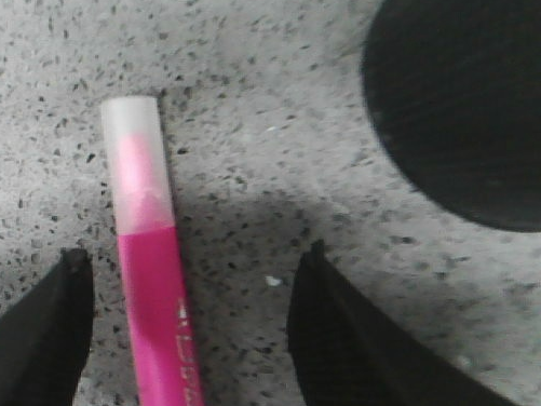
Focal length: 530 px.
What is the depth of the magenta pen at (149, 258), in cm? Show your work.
True span ~ 1.5 cm
Edges: (120, 263), (180, 254)
Span in the image = sqrt((180 - 120)**2 + (263 - 254)**2) = 61 px
Depth = focal length * true span / span in the image = 530 * 1.5 / 61 = 13.0 cm
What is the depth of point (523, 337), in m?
0.140
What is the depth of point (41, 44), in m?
0.150
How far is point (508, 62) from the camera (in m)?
0.097
